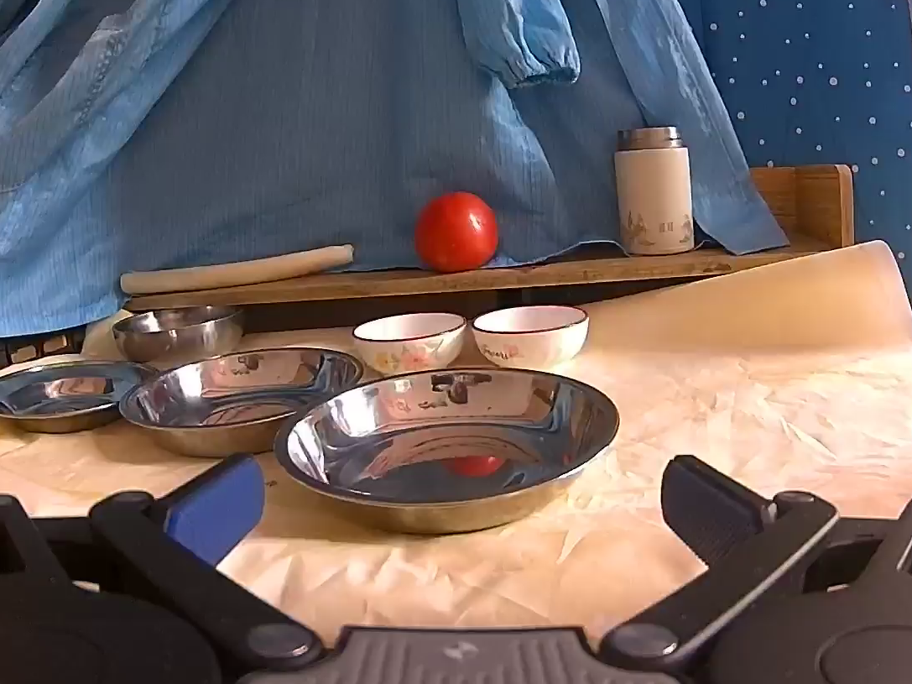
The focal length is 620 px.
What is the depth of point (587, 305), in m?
0.521
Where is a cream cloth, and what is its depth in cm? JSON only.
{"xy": [797, 372], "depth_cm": 36.9}
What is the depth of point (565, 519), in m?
0.238
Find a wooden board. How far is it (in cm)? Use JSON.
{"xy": [806, 197], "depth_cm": 51.6}
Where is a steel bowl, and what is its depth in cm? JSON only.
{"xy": [434, 451], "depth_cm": 30.7}
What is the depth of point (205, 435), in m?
0.319
